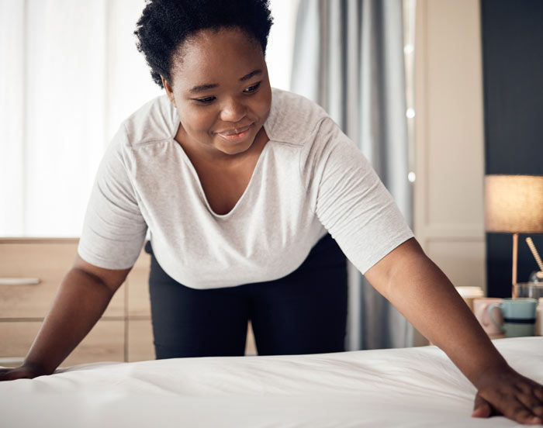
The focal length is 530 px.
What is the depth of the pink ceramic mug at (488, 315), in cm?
166.7
